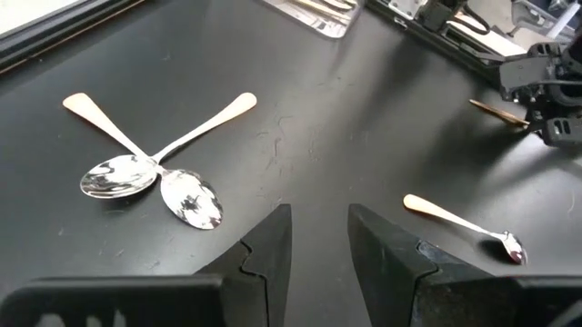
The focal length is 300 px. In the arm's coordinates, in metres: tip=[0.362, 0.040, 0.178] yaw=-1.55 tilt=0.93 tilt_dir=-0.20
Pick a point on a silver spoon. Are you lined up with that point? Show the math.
Silver spoon: at (188, 195)
Where the gripper would land if lowered straight down: (247, 291)
Offset right in the image: about -0.063 m
Offset up in the image: about 0.078 m
Image right, in the arm's axes = (cos(yaw), sin(yaw)) = (cos(-1.55), sin(-1.55)) = (0.021, -1.000)
Image up, in the arm's axes = (-sin(yaw), cos(yaw)) = (1.000, 0.021)
Move = offset right * image right + offset up * image up = -0.063 * (0.021, -1.000) + 0.078 * (1.000, 0.021) = (0.077, 0.065) m
Target = tip + move = (0.362, 0.040) + (0.077, 0.065) = (0.439, 0.105) m
Distance to move = sqrt(0.077^2 + 0.065^2) = 0.101 m
Lined up (within 0.02 m)? 0.101 >= 0.02, so no
